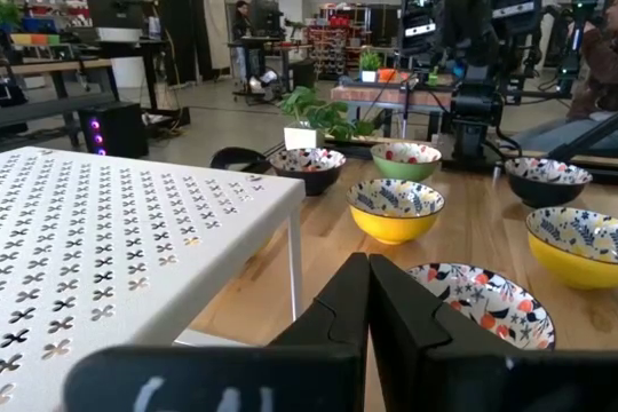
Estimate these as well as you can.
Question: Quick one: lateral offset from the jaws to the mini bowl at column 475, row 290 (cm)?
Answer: 10.5 centimeters to the right

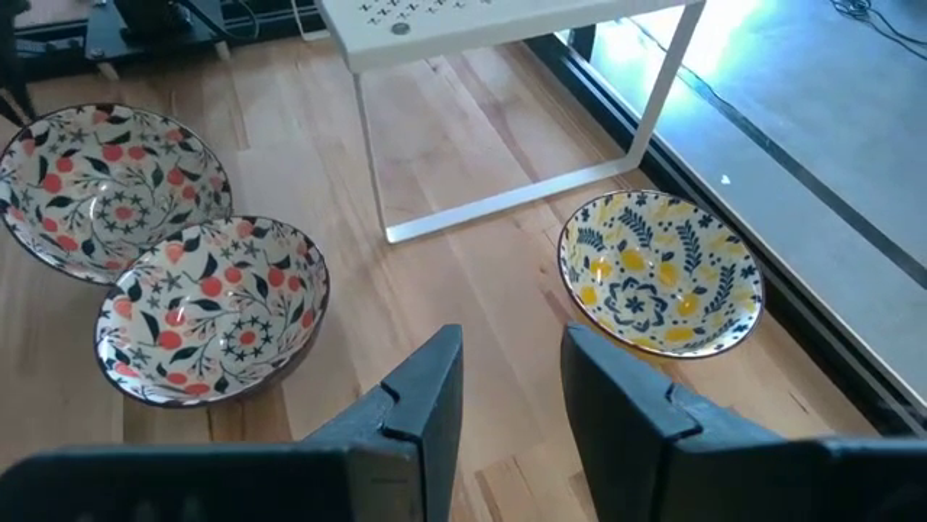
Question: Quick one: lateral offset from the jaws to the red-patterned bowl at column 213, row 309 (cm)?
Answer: 17.3 centimeters to the left

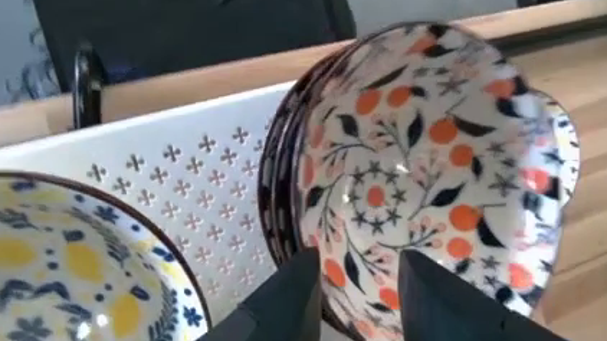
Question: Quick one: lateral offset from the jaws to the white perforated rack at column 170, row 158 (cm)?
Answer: 8.0 centimeters to the left

